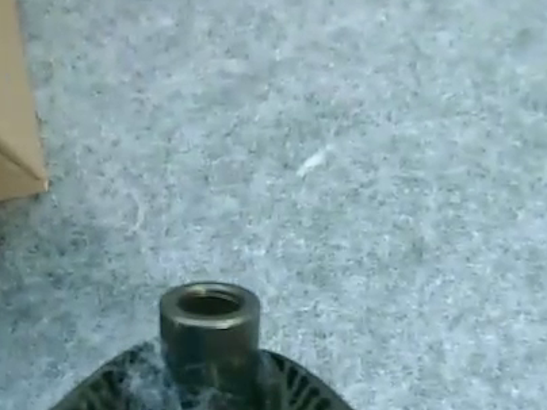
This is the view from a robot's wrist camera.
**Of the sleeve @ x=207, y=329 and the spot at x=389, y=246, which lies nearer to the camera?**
The sleeve @ x=207, y=329.

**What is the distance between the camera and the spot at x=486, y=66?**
19.8 cm.

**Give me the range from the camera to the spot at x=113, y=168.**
18.6 cm.

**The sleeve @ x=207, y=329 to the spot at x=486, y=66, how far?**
13.9 cm.

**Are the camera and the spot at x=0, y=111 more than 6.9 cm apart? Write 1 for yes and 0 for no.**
1

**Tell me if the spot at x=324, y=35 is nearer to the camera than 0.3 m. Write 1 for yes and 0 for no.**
1

